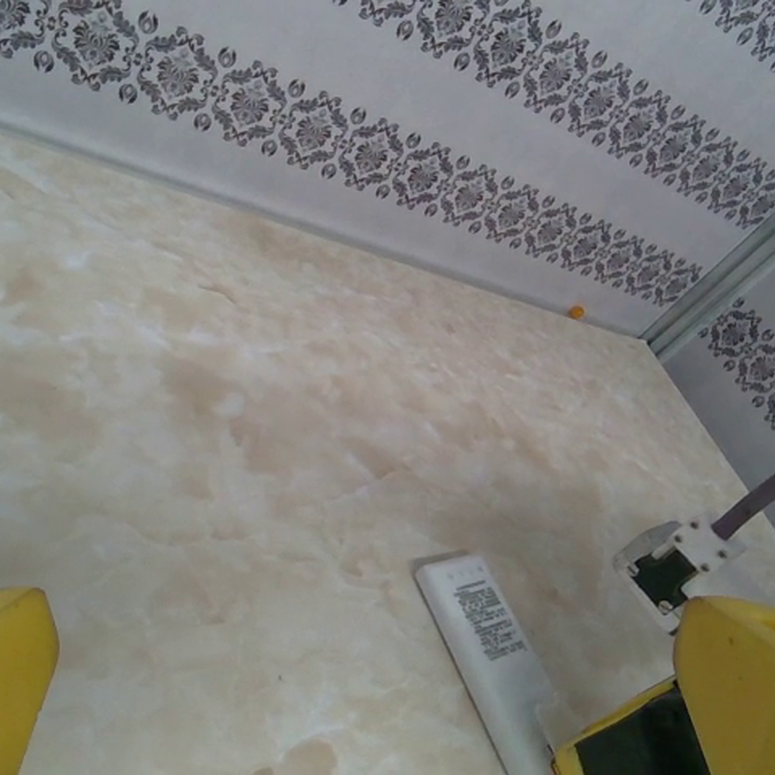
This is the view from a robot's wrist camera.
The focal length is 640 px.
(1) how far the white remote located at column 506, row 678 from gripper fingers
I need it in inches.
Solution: Approx. 10.9 in.
